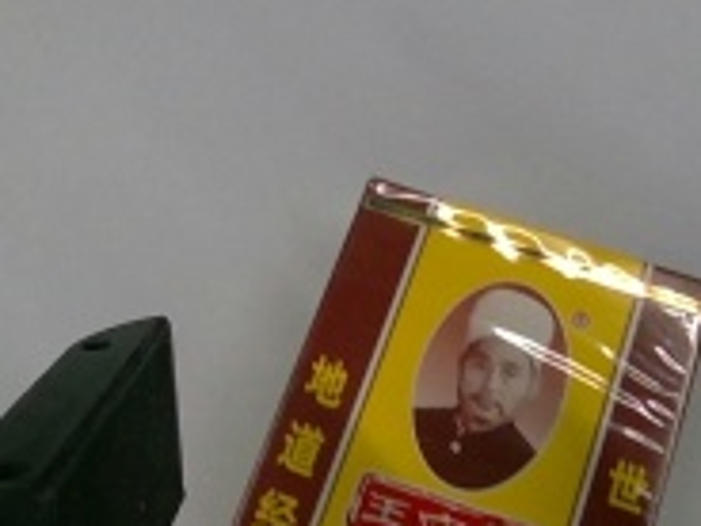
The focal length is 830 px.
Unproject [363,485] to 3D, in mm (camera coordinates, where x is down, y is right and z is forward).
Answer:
(33, 2, 120)

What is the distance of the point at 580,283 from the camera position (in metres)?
0.128

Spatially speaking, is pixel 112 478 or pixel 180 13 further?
pixel 180 13

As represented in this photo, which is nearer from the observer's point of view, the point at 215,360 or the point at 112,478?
the point at 112,478

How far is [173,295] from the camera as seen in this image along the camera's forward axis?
15.9cm

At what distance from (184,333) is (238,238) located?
0.069ft

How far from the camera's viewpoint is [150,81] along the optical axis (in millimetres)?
174

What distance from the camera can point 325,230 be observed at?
0.160m

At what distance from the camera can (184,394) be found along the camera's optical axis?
152 mm

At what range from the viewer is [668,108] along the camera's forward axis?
0.163 meters

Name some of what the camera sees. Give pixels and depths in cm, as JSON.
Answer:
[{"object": "box", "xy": [451, 520], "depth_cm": 11.8}]

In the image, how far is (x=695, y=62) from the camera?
6.54 inches

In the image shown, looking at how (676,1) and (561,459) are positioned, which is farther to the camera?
(676,1)

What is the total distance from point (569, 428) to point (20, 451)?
0.261 feet

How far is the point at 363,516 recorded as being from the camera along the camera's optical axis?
0.391ft

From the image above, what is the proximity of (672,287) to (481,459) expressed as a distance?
40 mm

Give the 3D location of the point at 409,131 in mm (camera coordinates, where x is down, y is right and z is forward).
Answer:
(-26, 12, 166)

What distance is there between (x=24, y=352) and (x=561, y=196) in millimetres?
106
